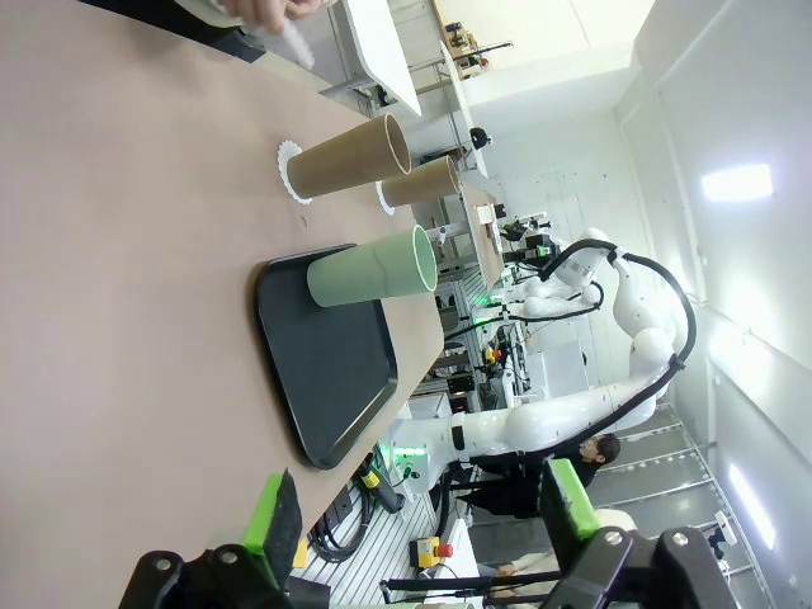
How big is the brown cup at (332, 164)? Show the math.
Real size ≈ 17.0 cm
Opposite edges: (290, 179), (405, 140)
Apparent size = √((405 - 290)² + (179 - 140)²) = 121 px
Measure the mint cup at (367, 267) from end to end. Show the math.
Real size ≈ 17.2 cm
Opposite edges: (308, 276), (434, 257)
Apparent size = √((434 - 308)² + (276 - 257)²) = 127 px
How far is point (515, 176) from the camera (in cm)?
509.9
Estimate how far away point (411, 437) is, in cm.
107.7
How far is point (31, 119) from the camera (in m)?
0.244
